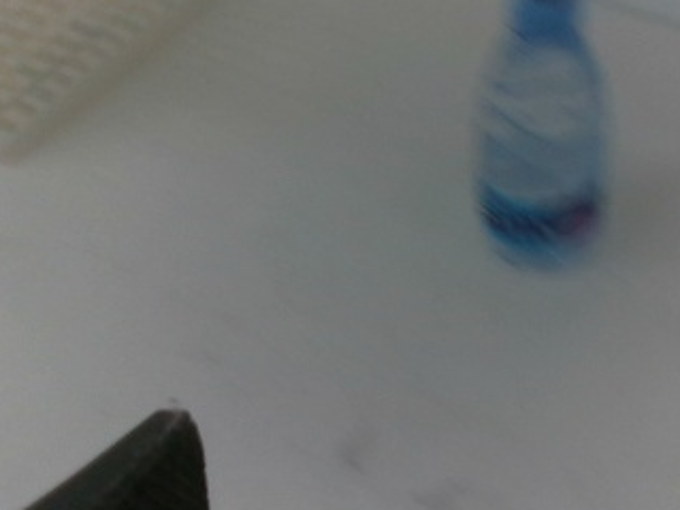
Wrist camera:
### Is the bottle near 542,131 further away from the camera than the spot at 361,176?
no

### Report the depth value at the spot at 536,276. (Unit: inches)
20.0 inches from the camera.

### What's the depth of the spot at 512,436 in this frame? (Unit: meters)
Depth: 0.453 meters.

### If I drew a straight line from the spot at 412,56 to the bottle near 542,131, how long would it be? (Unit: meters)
That's roughly 0.205 meters.

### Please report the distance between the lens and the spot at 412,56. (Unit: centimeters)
The spot at 412,56 sits about 62.4 centimeters away.

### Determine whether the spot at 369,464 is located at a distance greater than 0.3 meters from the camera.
yes

